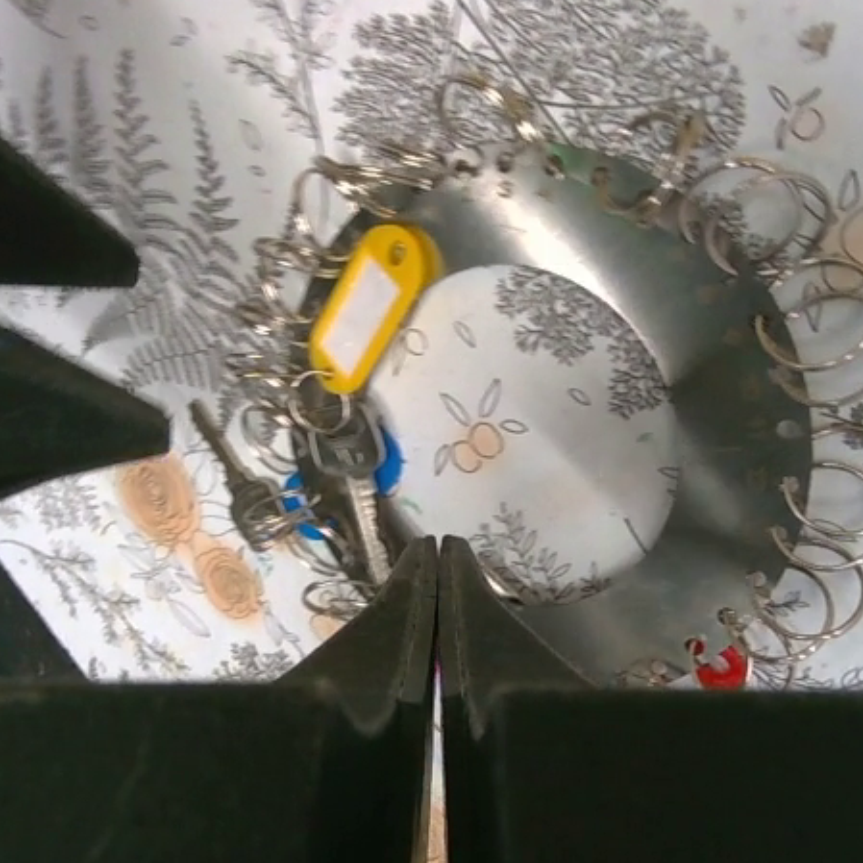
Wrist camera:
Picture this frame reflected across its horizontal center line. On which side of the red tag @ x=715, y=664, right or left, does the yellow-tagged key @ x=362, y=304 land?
left
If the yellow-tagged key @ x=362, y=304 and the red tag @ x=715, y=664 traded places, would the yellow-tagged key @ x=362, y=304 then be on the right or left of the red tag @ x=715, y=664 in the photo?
right
